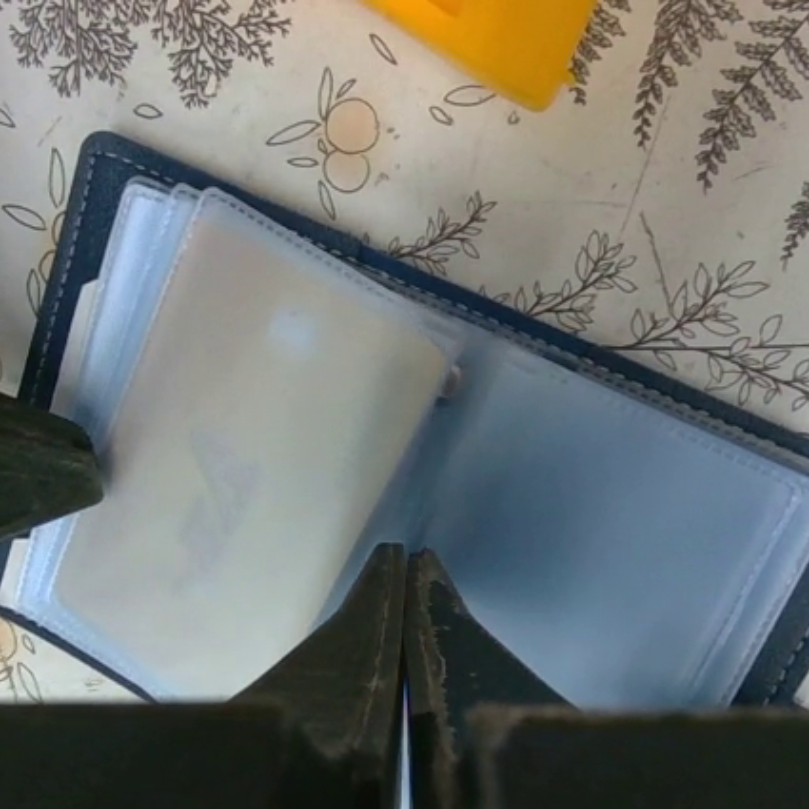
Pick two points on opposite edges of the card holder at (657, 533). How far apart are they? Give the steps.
Physical size ≈ 15.8 cm
Opposite edges: (25, 369), (779, 700)
Size in the image = sqrt((779 - 25)^2 + (700 - 369)^2) = 823 px
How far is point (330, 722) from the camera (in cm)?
7.2
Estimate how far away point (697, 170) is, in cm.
13.7
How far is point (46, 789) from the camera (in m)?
0.031
